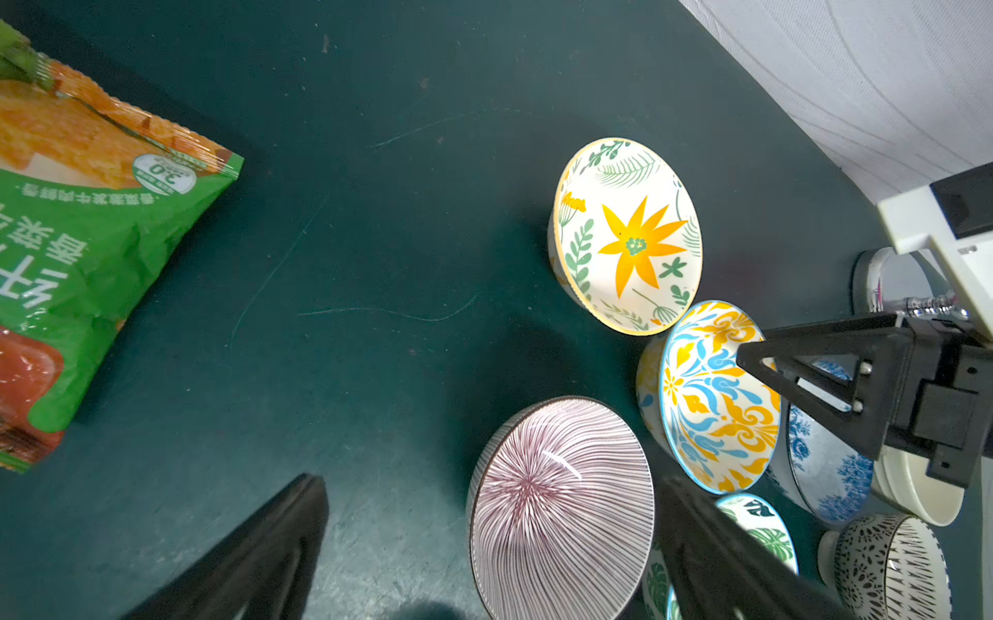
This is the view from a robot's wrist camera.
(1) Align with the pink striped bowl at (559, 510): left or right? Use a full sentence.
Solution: With respect to the fingers, the pink striped bowl at (559, 510) is located on the right.
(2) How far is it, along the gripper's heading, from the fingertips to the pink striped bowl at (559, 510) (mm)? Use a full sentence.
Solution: In the pointing direction, the distance still to close between the jaws and the pink striped bowl at (559, 510) is 77 millimeters.
